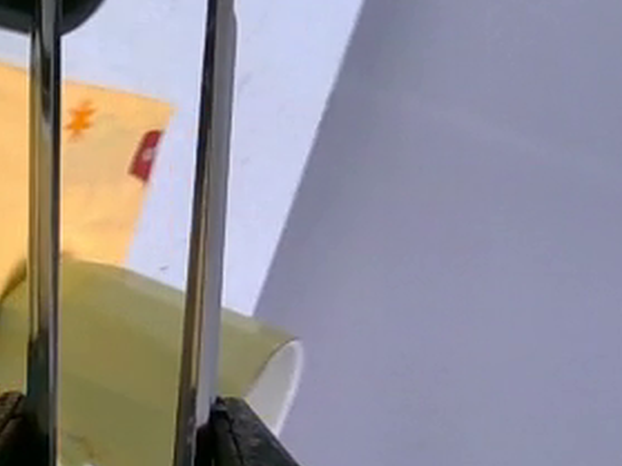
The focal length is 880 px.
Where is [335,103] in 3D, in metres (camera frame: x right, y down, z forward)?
(0.016, -0.100, 0.712)

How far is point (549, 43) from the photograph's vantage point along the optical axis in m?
0.668

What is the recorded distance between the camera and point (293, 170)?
63.3 cm

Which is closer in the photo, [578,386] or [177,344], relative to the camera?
[177,344]

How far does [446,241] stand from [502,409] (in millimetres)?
133

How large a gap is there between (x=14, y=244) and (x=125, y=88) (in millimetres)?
85

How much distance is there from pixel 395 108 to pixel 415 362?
0.196 metres

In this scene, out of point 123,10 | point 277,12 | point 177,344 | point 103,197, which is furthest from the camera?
point 277,12

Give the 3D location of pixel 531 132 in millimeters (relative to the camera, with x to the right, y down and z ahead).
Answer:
(154, -70, 673)

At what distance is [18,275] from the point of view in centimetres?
34.1

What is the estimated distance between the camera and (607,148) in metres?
0.660

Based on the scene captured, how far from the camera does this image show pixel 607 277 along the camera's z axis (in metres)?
0.663

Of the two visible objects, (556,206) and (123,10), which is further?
(556,206)

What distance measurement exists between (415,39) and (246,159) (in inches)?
8.53

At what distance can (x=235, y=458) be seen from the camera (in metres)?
0.109

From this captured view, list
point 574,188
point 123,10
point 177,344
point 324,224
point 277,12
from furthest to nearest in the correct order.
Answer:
point 324,224, point 574,188, point 277,12, point 123,10, point 177,344

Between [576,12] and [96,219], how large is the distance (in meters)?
0.415

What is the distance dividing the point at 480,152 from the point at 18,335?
17.12 inches

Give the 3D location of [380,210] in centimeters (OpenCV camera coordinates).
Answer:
(5.1, -1.6, 70.5)

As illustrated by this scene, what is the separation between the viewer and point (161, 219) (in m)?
0.454

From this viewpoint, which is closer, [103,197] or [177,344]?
[177,344]

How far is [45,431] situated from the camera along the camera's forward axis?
0.430ft

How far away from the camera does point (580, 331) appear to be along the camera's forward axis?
26.31 inches
